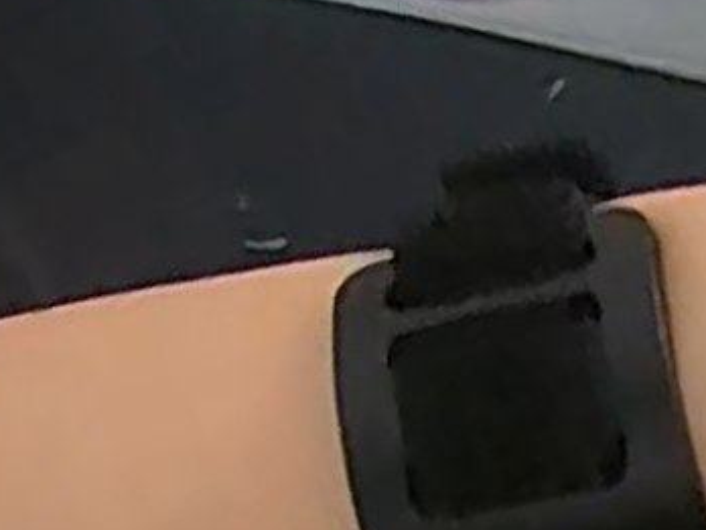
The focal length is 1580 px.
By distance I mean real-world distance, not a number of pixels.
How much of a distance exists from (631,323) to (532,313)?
1.1 cm

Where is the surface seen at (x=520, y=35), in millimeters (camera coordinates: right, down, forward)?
(30, -42, 286)

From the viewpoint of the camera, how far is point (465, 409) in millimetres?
163

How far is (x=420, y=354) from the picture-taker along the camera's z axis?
0.165 metres

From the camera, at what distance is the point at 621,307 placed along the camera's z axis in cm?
15.8

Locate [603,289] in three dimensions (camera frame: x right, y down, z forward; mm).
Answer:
(25, 3, 160)

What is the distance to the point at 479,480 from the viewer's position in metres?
0.161

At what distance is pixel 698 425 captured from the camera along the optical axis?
159 millimetres

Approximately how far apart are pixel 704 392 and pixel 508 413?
0.020 meters

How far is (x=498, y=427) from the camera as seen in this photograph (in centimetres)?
16.1

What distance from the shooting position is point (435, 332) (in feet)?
0.542

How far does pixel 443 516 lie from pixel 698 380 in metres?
0.029

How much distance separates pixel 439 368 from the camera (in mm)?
165

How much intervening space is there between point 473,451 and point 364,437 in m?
0.012

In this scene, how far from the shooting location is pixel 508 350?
162 mm

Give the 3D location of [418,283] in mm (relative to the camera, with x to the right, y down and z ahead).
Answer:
(7, 2, 168)
